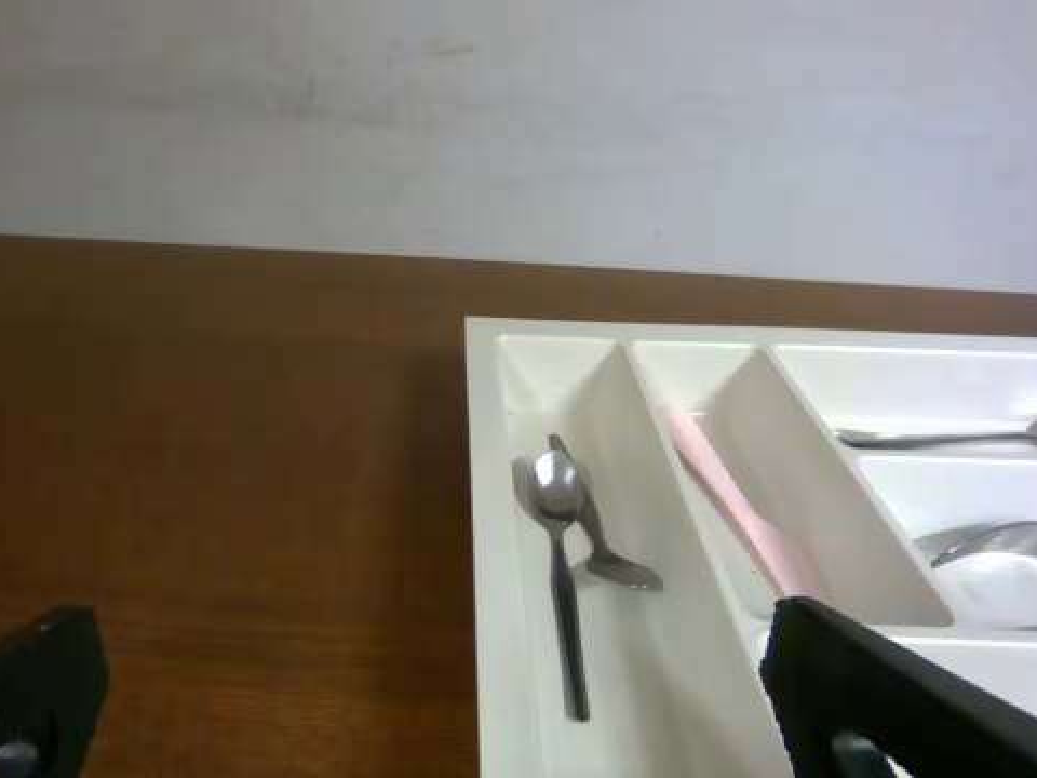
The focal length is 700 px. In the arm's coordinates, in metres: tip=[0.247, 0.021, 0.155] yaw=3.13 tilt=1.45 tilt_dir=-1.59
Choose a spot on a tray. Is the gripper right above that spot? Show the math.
Tray: at (580, 379)
Going straight down, the gripper lands: below the picture
Offset right in the picture ≈ 0.088 m
Offset up in the picture ≈ 0.293 m
Picture right, in the arm's axes = (cos(yaw), sin(yaw)) = (cos(3.13), sin(3.13)) = (-1.000, 0.012)
Picture up, in the arm's axes = (-sin(yaw), cos(yaw)) = (-0.012, -1.000)
Move = offset right × picture right + offset up × picture up = 0.088 × (-1.000, 0.012) + 0.293 × (-0.012, -1.000) = (-0.092, -0.292) m
Target = tip + move = (0.247, 0.021) + (-0.092, -0.292) = (0.155, -0.271) m
Distance to move = √((-0.092)² + (-0.292)²) = 0.306 m
Lined up (within 0.02 m)? 0.306 ≥ 0.02, so no
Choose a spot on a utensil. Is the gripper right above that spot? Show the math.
Utensil: at (556, 485)
Going straight down, the gripper lands: below the picture
Offset right in the picture ≈ 0.064 m
Offset up in the picture ≈ 0.209 m
Picture right, in the arm's axes = (cos(yaw), sin(yaw)) = (cos(3.13), sin(3.13)) = (-1.000, 0.012)
Picture up, in the arm's axes = (-sin(yaw), cos(yaw)) = (-0.012, -1.000)
Move = offset right × picture right + offset up × picture up = 0.064 × (-1.000, 0.012) + 0.209 × (-0.012, -1.000) = (-0.067, -0.208) m
Target = tip + move = (0.247, 0.021) + (-0.067, -0.208) = (0.180, -0.187) m
Distance to move = √((-0.067)² + (-0.208)²) = 0.219 m
Lined up (within 0.02 m)? 0.219 ≥ 0.02, so no
